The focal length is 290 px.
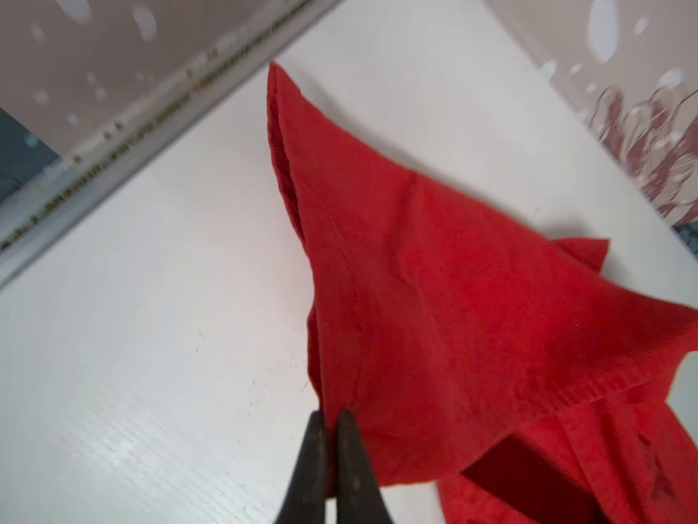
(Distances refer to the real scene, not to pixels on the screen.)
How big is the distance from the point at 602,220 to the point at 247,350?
1.412 feet

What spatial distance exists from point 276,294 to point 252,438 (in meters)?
0.101

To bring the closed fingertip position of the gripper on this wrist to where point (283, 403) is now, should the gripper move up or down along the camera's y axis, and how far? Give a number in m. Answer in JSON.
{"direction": "down", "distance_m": 0.054}

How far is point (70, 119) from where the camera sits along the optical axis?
0.714 ft

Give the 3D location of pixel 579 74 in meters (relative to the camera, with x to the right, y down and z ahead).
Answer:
(0.291, -0.224, 0.391)

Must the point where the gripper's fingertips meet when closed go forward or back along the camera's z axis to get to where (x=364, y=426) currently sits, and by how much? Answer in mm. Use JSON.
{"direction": "forward", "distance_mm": 66}

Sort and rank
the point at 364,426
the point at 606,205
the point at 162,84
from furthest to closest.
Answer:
the point at 606,205 → the point at 162,84 → the point at 364,426

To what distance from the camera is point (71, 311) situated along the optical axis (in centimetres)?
18.8

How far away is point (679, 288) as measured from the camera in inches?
16.17

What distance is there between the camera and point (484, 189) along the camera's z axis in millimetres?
323

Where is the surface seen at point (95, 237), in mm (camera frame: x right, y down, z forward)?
(-182, -16, 197)

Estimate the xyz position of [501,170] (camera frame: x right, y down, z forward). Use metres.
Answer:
(0.167, -0.094, 0.335)

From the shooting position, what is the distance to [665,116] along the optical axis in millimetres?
376

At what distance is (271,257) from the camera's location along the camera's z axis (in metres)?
0.237

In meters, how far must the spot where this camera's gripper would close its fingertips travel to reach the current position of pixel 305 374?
0.149

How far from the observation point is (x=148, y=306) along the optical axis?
204mm

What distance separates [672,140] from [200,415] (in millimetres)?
590

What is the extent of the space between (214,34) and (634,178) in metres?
0.565

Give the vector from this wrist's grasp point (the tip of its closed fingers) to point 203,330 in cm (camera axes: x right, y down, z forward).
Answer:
(-10.2, -0.1, 12.0)

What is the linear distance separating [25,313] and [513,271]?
14.82 inches

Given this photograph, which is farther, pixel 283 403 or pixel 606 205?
pixel 606 205

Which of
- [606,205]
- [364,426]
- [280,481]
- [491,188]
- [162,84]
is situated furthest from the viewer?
[606,205]

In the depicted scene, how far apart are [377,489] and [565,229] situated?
1.268 ft

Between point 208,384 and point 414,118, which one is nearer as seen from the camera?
point 208,384

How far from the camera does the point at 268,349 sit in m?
0.229

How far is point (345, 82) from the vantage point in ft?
0.926

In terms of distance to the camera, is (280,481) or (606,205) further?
(606,205)
